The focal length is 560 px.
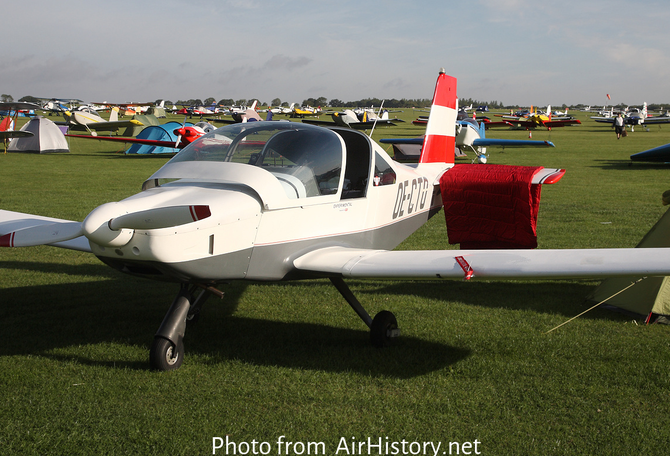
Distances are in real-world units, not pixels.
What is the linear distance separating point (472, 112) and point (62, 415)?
70681mm

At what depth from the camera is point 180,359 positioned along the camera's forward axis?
4.65 meters

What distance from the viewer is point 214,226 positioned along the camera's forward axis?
410 centimetres

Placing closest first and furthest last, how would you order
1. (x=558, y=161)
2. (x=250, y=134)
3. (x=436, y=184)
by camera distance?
1. (x=250, y=134)
2. (x=436, y=184)
3. (x=558, y=161)

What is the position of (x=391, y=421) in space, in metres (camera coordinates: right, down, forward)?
(0.38, 1.29, 3.81)

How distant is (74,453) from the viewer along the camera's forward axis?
345 cm

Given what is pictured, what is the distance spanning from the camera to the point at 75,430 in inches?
146

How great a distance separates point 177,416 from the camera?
3868 millimetres

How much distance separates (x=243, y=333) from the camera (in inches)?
218

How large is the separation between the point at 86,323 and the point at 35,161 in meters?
21.1

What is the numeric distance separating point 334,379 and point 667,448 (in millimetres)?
2281

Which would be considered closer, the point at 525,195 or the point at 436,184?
the point at 525,195

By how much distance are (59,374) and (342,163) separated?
294 centimetres

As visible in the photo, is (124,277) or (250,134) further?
(124,277)

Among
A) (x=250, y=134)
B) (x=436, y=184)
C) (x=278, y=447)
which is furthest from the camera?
(x=436, y=184)

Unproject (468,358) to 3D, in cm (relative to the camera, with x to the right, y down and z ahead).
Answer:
(115, 112, 485)

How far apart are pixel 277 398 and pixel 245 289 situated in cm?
307

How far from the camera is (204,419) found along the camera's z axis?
3.84 meters

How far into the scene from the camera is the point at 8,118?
33.8 m

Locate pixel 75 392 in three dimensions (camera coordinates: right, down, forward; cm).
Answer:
(-191, 121, 423)

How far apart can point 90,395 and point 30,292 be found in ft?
11.1

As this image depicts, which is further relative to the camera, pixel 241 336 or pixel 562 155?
pixel 562 155

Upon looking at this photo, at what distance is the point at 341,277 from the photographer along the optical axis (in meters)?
4.89
